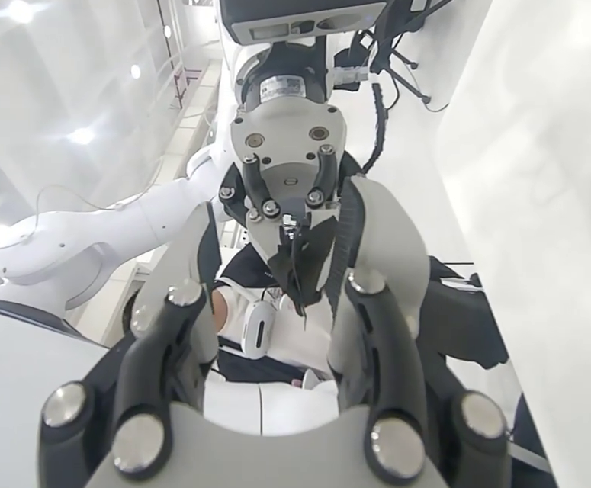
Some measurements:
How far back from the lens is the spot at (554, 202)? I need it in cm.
28.5cm
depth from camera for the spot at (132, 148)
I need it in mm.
5926mm
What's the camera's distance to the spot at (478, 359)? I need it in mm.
754mm
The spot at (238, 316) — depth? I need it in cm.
101.1cm
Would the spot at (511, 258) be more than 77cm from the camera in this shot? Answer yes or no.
no
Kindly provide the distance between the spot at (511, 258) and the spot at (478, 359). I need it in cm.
49.8cm
